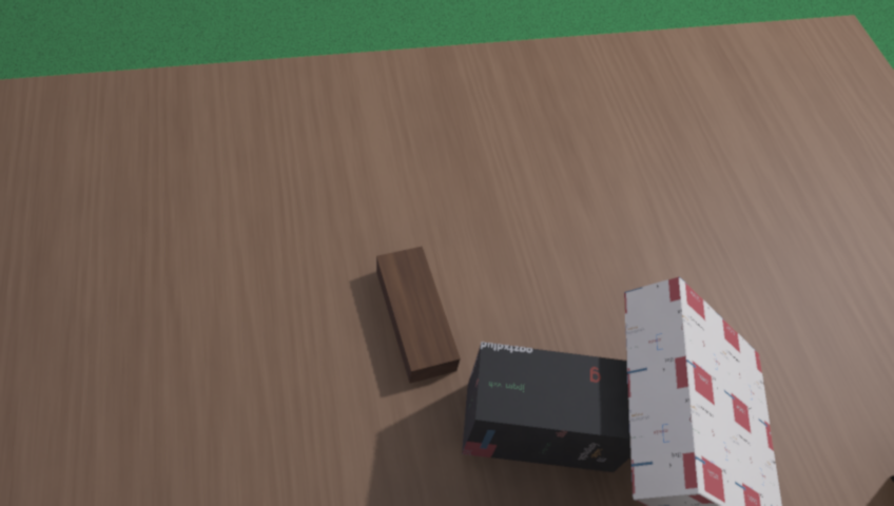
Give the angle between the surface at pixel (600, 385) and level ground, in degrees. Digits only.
0
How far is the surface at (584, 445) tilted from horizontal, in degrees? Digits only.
90
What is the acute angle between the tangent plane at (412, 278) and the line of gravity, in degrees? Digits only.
90
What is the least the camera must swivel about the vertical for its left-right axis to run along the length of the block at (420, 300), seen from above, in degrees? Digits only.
73
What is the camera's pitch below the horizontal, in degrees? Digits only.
58
